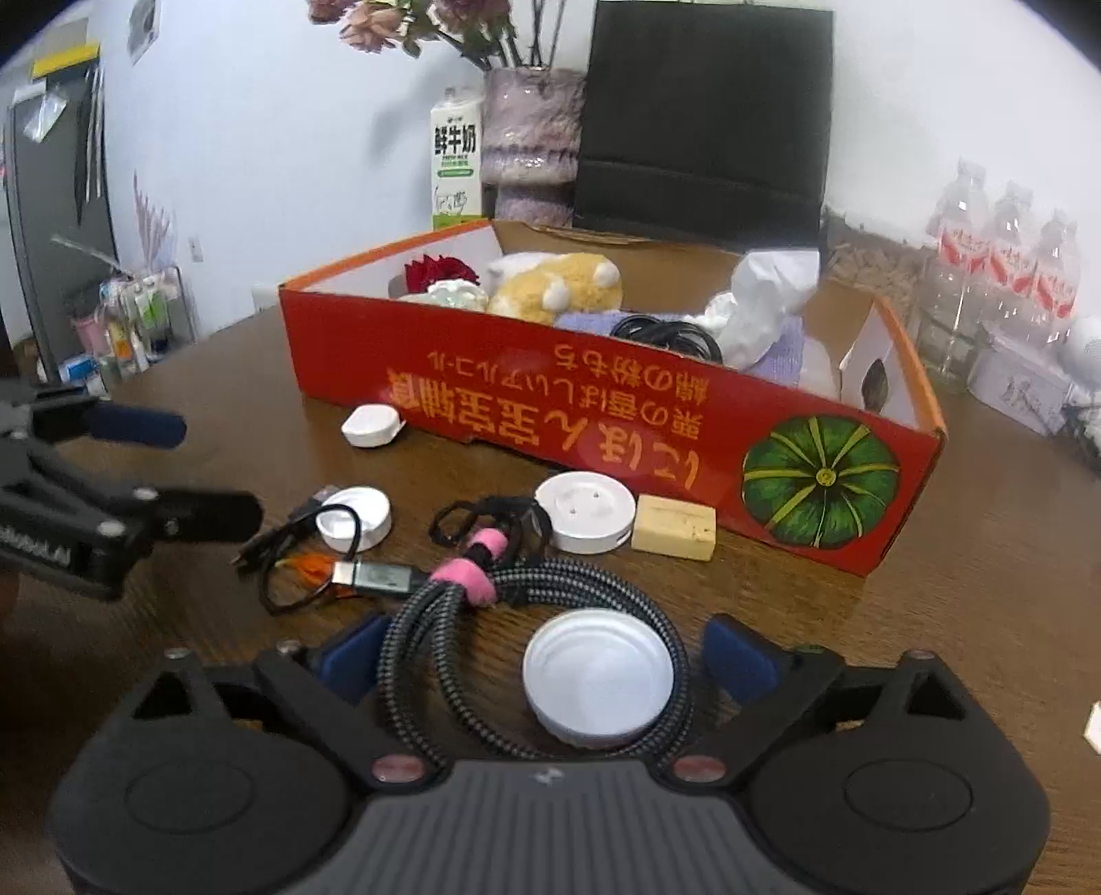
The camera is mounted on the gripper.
Q1. With y measured upward from the image's bottom edge, is the y of the beige block near column 673, row 527 greater than the y of the white round lid near column 597, row 679?
A1. Yes.

Q2. To make space for a caption beside the pink strap near column 466, row 579, away from the beige block near column 673, row 527, should the image be padded on the left or right edge?
A2. Left.

